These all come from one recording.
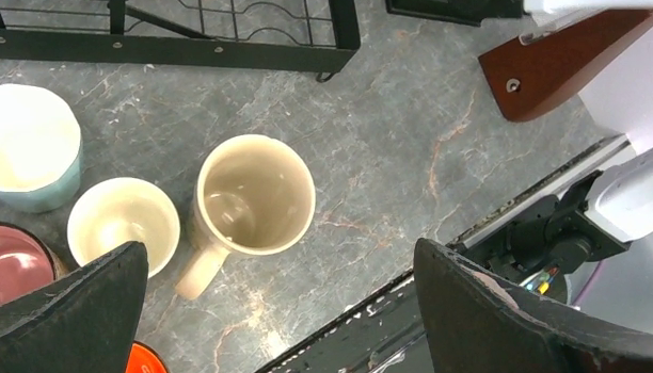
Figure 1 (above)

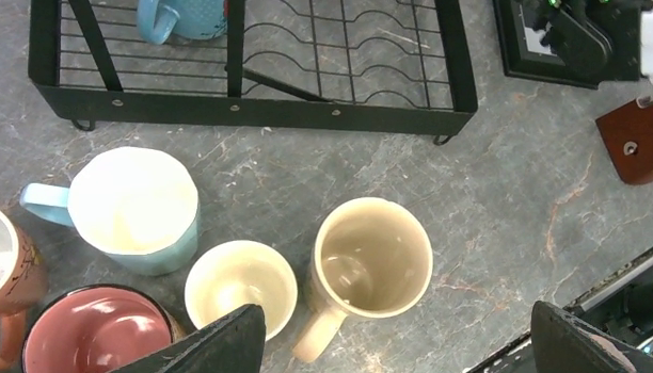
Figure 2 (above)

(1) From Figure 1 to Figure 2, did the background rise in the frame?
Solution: No
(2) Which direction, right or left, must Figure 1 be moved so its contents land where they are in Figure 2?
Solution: Right
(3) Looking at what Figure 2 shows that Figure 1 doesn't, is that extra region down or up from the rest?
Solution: Up
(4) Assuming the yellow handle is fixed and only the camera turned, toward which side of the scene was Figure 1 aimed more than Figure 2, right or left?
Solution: Right
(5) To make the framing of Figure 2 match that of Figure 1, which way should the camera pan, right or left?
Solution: Right
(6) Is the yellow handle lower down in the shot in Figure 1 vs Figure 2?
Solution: No
